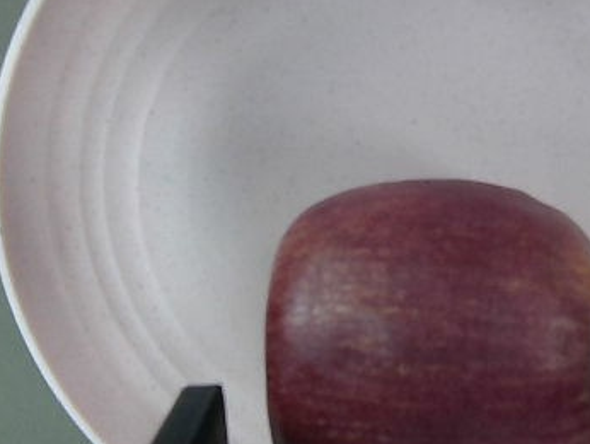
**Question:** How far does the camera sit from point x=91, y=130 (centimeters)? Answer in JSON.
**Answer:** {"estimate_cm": 20.5}

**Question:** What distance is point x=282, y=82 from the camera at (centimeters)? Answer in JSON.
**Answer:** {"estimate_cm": 19.9}

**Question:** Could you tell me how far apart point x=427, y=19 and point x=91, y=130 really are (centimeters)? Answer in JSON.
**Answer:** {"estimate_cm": 8.7}

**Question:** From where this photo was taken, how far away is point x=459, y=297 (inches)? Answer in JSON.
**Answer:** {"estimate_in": 5.5}

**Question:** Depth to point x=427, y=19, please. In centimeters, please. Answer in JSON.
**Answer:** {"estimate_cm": 18.6}

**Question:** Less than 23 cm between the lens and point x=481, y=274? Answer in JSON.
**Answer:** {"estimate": true}

